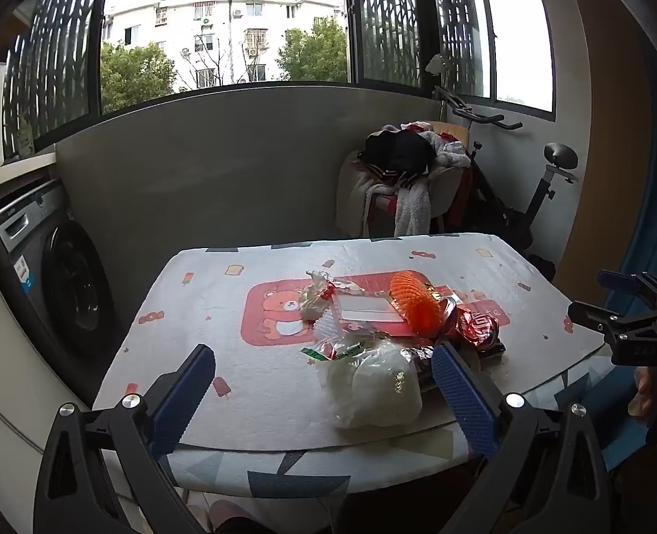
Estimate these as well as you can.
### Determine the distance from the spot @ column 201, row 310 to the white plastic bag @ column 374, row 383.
36.4 cm.

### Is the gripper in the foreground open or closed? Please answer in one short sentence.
The gripper is open.

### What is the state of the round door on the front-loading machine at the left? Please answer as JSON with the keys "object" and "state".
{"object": "machine door", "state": "shut"}

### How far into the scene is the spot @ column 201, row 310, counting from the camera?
47.8 cm.

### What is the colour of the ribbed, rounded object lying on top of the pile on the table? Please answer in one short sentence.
The ribbed object is orange.

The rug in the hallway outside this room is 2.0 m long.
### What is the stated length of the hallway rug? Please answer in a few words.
2.0 m

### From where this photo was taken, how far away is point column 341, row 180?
139.6 cm.

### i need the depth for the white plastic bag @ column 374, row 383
27.5 cm.

